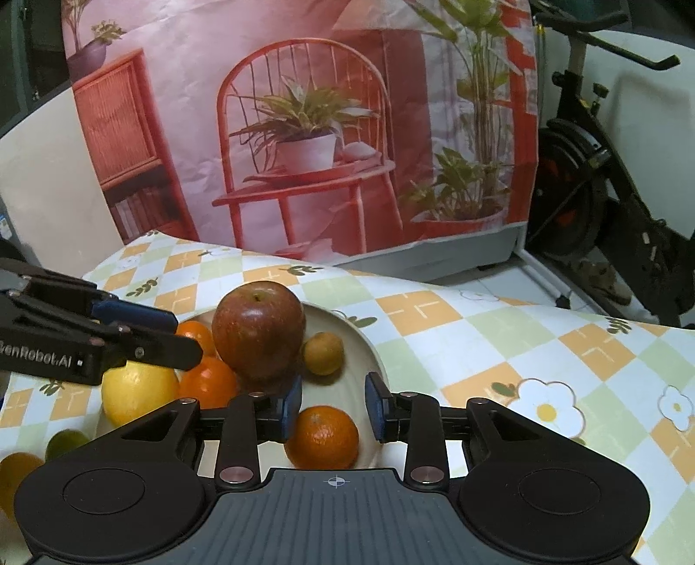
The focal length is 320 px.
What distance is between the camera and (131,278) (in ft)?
1.284

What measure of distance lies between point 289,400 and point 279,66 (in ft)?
2.387

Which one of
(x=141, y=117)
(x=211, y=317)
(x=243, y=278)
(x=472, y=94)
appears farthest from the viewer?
(x=472, y=94)

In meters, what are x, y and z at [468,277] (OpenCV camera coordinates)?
(0.480, -0.094, 1.073)

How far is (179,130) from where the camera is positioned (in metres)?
0.596

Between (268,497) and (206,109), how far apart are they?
760 mm

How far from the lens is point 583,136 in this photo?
648 millimetres

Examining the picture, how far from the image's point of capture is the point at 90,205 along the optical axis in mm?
880

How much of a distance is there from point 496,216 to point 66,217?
1.504m

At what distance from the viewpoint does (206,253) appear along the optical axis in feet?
1.364

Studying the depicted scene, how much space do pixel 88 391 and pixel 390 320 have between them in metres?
0.279

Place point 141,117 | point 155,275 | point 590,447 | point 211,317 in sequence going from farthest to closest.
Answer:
1. point 141,117
2. point 155,275
3. point 211,317
4. point 590,447

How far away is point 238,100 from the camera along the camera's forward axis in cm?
59.3

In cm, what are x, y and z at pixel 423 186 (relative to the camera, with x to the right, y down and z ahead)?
(24.5, -31.8, 81.6)

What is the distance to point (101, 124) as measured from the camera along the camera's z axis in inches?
20.61

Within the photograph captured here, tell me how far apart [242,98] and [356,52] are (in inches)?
11.12

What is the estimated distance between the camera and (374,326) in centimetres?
25.1

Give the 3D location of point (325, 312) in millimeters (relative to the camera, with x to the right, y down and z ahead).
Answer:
(-5, 6, 228)

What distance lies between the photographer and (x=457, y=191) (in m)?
0.840

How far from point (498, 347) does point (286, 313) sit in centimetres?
15.0

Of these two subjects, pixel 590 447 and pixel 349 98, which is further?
pixel 349 98

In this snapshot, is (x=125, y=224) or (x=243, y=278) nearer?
(x=243, y=278)

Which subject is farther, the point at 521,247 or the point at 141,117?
the point at 521,247
